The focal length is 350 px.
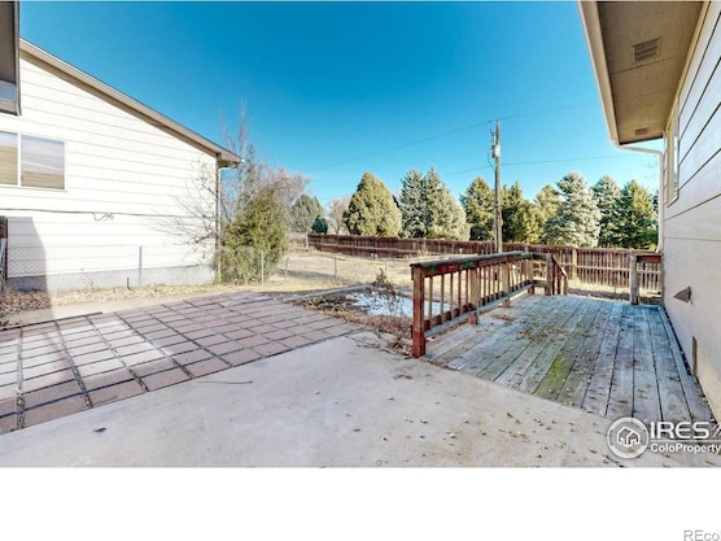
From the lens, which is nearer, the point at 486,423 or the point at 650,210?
the point at 486,423

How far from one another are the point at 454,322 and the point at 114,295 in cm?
609

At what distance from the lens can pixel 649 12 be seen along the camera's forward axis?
3039 mm

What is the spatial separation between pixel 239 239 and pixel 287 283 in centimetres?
152

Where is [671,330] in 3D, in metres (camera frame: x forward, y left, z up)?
(4.39, -3.76, -0.72)

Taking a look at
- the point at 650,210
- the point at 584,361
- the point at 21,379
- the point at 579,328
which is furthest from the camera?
the point at 650,210

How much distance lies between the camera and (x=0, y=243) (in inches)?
215

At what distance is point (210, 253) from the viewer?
8.58 metres

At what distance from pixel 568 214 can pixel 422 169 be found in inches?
362

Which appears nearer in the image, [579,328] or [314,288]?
[579,328]

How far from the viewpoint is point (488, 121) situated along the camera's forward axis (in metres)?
14.2

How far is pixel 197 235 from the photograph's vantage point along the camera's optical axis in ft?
27.5

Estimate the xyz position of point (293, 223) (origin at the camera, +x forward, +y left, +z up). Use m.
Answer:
(25.67, 4.93, 3.41)

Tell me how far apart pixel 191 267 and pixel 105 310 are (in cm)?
355

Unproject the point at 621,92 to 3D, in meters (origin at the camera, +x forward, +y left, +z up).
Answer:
(4.72, -3.41, 2.33)

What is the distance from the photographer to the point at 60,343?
3.62 metres

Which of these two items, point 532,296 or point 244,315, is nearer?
point 244,315

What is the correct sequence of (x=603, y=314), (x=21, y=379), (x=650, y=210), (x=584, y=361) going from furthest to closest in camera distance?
(x=650, y=210), (x=603, y=314), (x=584, y=361), (x=21, y=379)

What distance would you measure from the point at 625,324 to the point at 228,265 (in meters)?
7.40

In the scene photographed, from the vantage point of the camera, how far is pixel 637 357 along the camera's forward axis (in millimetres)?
3416

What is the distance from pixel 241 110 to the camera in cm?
893

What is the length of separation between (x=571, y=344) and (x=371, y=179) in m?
20.7

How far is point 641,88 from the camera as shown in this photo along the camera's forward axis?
4673 mm
